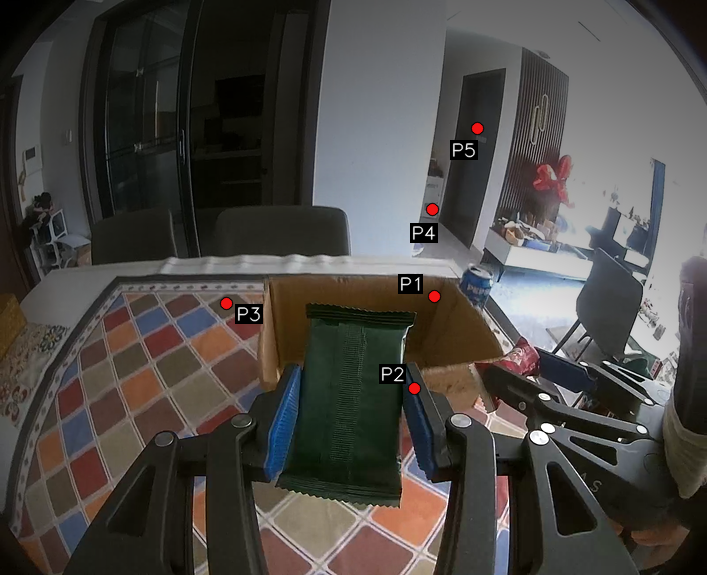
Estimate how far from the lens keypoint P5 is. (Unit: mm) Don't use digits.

Two thousand four hundred forty millimetres.

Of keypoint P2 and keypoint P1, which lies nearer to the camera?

Keypoint P2.

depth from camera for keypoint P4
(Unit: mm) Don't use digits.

Three thousand four hundred thirty-six millimetres.

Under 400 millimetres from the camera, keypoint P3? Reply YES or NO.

NO.

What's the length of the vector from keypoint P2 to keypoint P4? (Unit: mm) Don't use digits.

Three thousand seven hundred thirty-five millimetres.

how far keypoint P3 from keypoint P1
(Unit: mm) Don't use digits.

Three hundred eighty-seven millimetres.

